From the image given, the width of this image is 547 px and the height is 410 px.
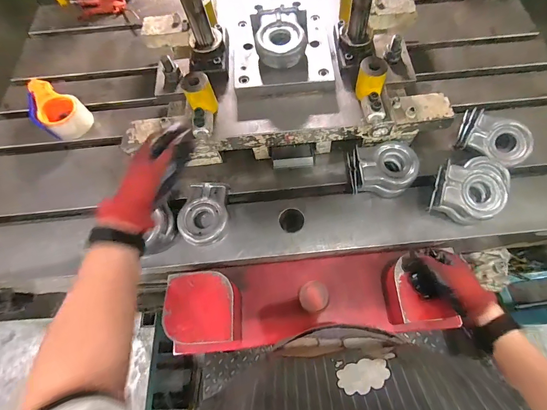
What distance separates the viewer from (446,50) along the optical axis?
0.735 metres

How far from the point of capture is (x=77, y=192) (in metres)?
0.755

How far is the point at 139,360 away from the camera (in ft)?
3.023

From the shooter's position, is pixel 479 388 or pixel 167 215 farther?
pixel 167 215

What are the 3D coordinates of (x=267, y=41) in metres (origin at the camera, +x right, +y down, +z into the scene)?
(-0.010, -0.325, 0.592)

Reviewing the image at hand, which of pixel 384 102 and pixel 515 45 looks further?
pixel 515 45

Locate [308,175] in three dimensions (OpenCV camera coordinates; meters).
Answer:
(0.081, -0.065, 0.665)

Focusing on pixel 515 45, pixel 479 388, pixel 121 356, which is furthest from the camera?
pixel 515 45

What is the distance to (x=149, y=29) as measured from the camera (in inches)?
29.13

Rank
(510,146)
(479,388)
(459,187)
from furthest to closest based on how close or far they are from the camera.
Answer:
(510,146) → (459,187) → (479,388)

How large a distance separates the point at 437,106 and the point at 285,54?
0.322 metres

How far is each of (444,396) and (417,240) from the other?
0.414 meters

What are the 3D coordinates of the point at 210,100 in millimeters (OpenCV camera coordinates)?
(-116, -196, 575)

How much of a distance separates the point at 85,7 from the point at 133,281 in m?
0.946

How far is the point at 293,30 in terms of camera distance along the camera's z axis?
589 mm

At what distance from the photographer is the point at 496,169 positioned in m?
0.557

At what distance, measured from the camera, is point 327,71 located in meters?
0.592

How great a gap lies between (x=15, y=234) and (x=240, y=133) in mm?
547

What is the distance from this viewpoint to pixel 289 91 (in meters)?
0.615

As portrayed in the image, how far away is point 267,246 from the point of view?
62.5 centimetres

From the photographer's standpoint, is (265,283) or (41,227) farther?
(41,227)

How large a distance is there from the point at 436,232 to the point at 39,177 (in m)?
0.862

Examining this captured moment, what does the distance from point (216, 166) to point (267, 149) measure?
12.2cm
